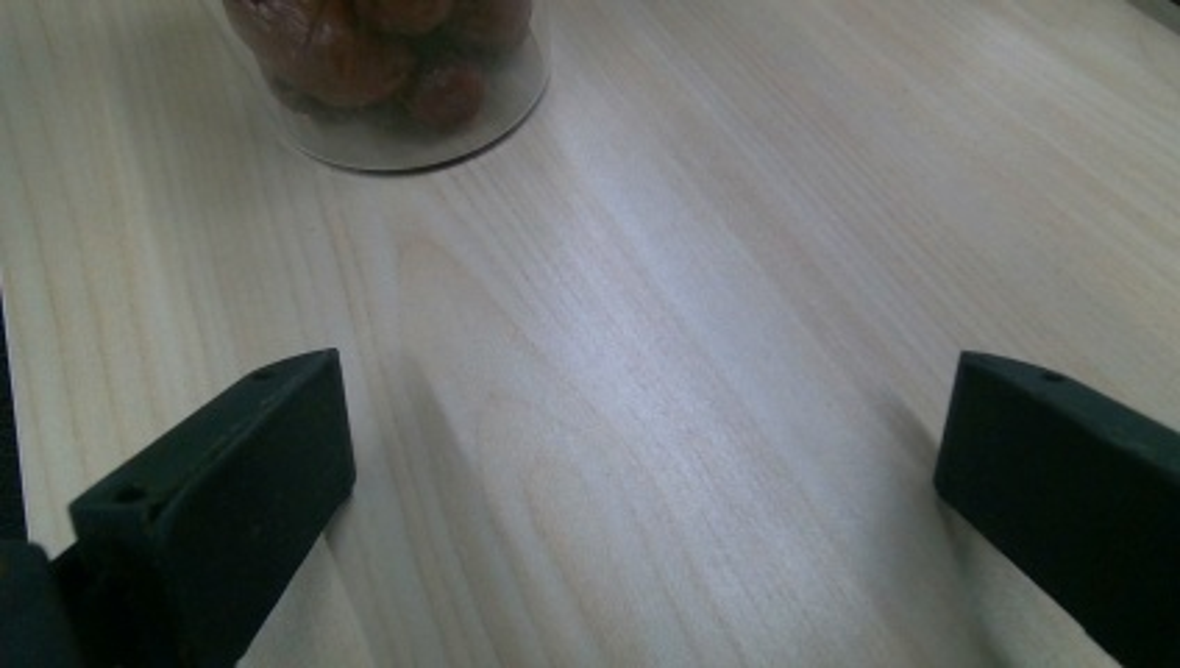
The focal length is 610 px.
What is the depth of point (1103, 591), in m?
0.062
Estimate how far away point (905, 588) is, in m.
0.089
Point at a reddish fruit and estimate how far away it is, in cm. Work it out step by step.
Location: (443, 101)
Opposite edges: (416, 79), (478, 110)
Size in the image = √((478 − 416)² + (110 − 79)²) = 69 px
Real size ≈ 1.3 cm
Depth = focal length × real size / size in the image = 610 × 1.3 / 69 = 11.5 cm
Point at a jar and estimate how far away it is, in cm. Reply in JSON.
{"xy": [396, 82], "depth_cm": 10.9}
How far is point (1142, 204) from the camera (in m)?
0.121
